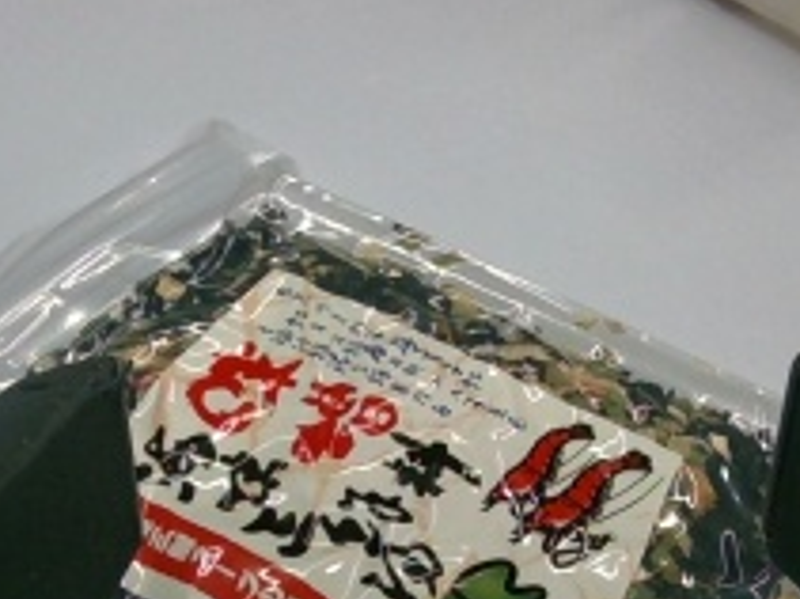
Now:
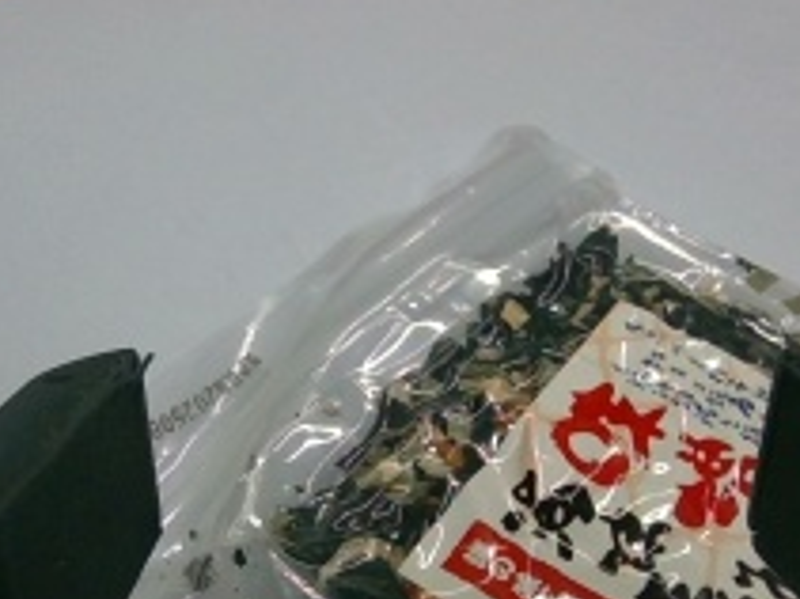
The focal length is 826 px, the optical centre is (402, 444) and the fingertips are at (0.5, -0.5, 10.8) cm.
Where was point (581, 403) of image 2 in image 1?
[221, 362]
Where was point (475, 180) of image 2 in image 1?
[155, 171]
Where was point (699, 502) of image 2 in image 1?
[317, 439]
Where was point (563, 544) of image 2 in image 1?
[184, 489]
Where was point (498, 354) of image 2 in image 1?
[147, 325]
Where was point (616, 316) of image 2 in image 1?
[266, 283]
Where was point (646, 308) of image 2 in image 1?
[298, 274]
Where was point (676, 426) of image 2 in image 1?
[309, 375]
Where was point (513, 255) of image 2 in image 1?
[180, 236]
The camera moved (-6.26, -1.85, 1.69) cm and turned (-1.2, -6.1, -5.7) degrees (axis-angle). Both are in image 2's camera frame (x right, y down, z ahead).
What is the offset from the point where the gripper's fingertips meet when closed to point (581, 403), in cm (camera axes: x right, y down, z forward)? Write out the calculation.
Match in image 1: (221, 362)
Lens distortion: small
Corrected for the turn = (221, 362) rotated by (1.2, 6.1, 5.7) degrees = (321, 333)
Parallax in x = 321 - 581 = -260 px
Pixels from centre = 321 - 402 = -81 px
Depth = (focal length · move right - pixels from centre · move ahead) / parallax = (826 · (-6.26) - (-81) · 1.69) / (-260) = (-5170.76 - (-136.89)) / (-260) = -5033.87 / (-260) = 19.4 cm
Right of the camera = (x - centre x) · depth / focal length = (581 - 402) · 19.4 / 826 = 4.2 cm
Down from the camera = (y - centre y) · depth / focal length = (403 - 444) · 19.4 / 826 = -1.0 cm
From the fingertips = (right, down, depth) - fingertips = (4.2, -1.0, 19.4) - (0.5, -0.5, 10.8) = (3.7, -0.5, 8.6) cm
Would closing now pinch that exact spot? no
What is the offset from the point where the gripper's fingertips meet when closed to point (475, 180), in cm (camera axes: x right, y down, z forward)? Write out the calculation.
Match in image 1: (155, 171)
Lens distortion: small
Corrected for the turn = (155, 171) rotated by (1.2, 6.1, 5.7) degrees = (275, 140)
Parallax in x = 275 - 475 = -200 px
Pixels from centre = 275 - 402 = -127 px
Depth = (focal length · move right - pixels from centre · move ahead) / parallax = (826 · (-6.26) - (-127) · 1.69) / (-200) = (-5170.76 - (-214.63)) / (-200) = -4956.13 / (-200) = 24.8 cm
Right of the camera = (x - centre x) · depth / focal length = (475 - 402) · 24.8 / 826 = 2.2 cm
Down from the camera = (y - centre y) · depth / focal length = (180 - 444) · 24.8 / 826 = -7.9 cm
From the fingertips = (right, down, depth) - fingertips = (2.2, -7.9, 24.8) - (0.5, -0.5, 10.8) = (1.7, -7.4, 14.0) cm
Would closing now pinch that exact spot? no
